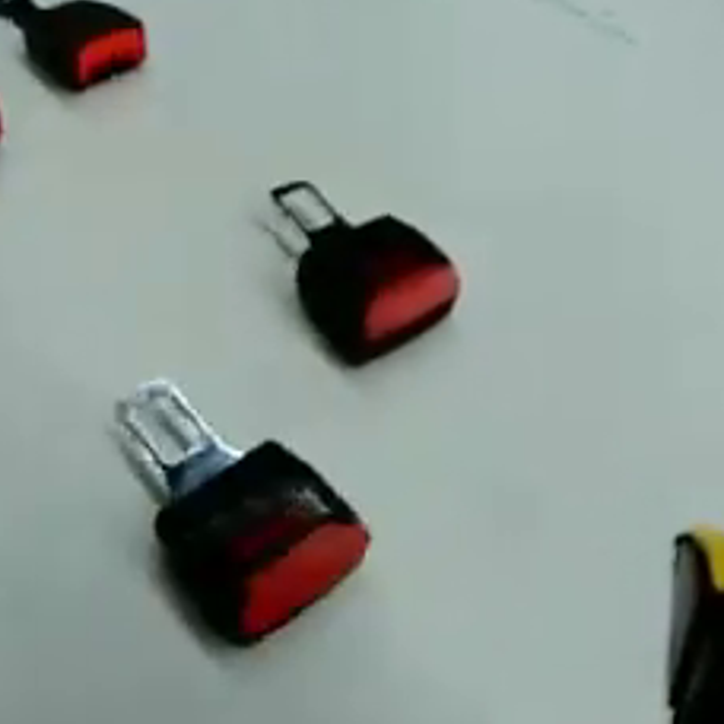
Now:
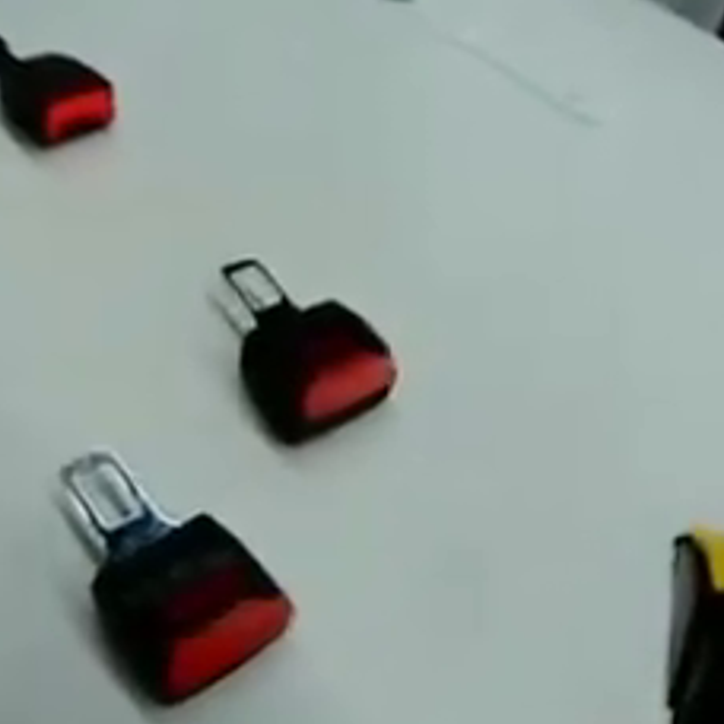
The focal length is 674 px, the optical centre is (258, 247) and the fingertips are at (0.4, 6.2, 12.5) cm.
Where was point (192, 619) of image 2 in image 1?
[264, 554]
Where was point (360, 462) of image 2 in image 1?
[428, 378]
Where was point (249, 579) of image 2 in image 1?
[322, 508]
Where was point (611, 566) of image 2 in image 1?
[677, 492]
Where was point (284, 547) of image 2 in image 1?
[355, 474]
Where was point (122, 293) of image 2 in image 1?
[167, 225]
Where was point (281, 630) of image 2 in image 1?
[358, 560]
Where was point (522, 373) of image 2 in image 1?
[580, 287]
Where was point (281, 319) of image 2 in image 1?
[335, 238]
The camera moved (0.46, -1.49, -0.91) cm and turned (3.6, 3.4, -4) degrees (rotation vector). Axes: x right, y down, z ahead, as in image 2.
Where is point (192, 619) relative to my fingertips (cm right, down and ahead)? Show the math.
In image 1: (264, 554)
Lens distortion: too large to triangulate
Estimated depth ≈ 17.3 cm
Right of the camera ≈ -1.9 cm
Down from the camera ≈ 10.8 cm
Offset = (right, down, depth) − fingertips = (-1.9, 10.8, 17.3) − (0.4, 6.2, 12.5) = (-2.3, 4.6, 4.8) cm
Would the fingertips close on that exact spot? no
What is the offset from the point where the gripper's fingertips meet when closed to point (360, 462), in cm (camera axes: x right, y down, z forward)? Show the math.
In image 1: (428, 378)
Lens distortion: too large to triangulate
Estimated depth ≈ 25.3 cm
Right of the camera ≈ 4.0 cm
Down from the camera ≈ 8.4 cm
Offset = (right, down, depth) − fingertips = (4.0, 8.4, 25.3) − (0.4, 6.2, 12.5) = (3.6, 2.2, 12.8) cm
Would the fingertips close on that exact spot? no
